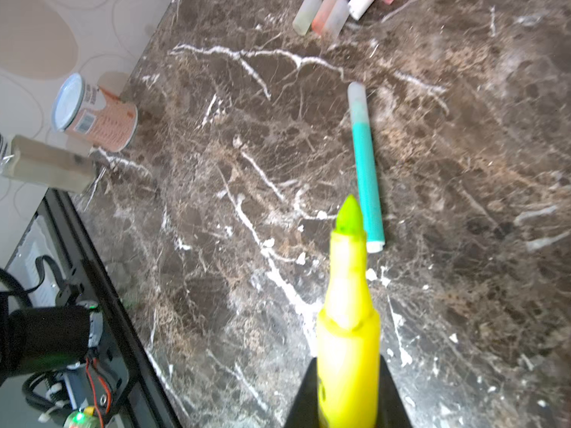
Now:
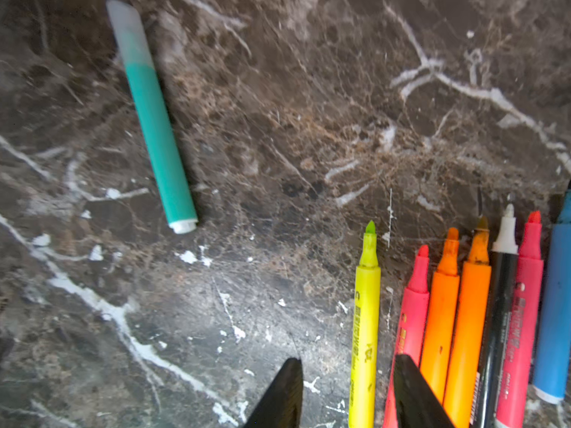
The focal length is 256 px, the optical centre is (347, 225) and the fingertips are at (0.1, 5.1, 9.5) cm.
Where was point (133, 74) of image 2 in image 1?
[357, 130]
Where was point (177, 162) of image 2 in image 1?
[376, 195]
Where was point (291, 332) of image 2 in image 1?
[460, 373]
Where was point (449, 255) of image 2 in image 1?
out of view
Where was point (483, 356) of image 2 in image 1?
out of view
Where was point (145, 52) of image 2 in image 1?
[366, 115]
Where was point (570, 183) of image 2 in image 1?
out of view
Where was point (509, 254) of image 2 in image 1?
out of view
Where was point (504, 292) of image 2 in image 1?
out of view
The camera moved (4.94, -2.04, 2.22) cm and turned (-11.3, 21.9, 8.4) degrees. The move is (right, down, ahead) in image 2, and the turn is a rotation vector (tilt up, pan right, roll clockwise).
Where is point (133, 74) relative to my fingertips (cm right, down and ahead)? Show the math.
In image 1: (357, 130)
Lens distortion: small
Corrected for the turn = (357, 130) rotated by (11.3, -21.9, -8.4) degrees = (230, 64)
Shift in x = 230 - 133 = 97 px
Pixels from centre = 230 - 347 = -117 px
Depth = (focal length × move right - pixels from centre × move ahead) / shift = (256 × 4.94 - (-117) × 2.22) / 97 = (1264.64 - (-259.74)) / 97 = 1524.38 / 97 = 15.7 cm
Right of the camera ≈ -13.1 cm
Down from the camera ≈ -8.7 cm
Offset = (right, down, depth) - fingertips = (-13.1, -8.7, 15.7) - (0.1, 5.1, 9.5) = (-13.2, -13.8, 6.2) cm
If I closed now, would that point be between the fingertips? no
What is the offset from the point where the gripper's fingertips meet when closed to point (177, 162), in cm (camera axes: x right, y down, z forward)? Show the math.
In image 1: (376, 195)
Lens distortion: small
Corrected for the turn = (376, 195) rotated by (11.3, -21.9, -8.4) degrees = (266, 143)
Shift in x = 266 - 177 = 89 px
Pixels from centre = 266 - 347 = -81 px
Depth = (focal length × move right - pixels from centre × move ahead) / shift = (256 × 4.94 - (-81) × 2.22) / 89 = (1264.64 - (-179.82)) / 89 = 1444.46 / 89 = 16.2 cm
Right of the camera ≈ -10.8 cm
Down from the camera ≈ -3.7 cm
Offset = (right, down, depth) - fingertips = (-10.8, -3.7, 16.2) - (0.1, 5.1, 9.5) = (-10.9, -8.8, 6.7) cm
If I closed now, would that point be between the fingertips? no
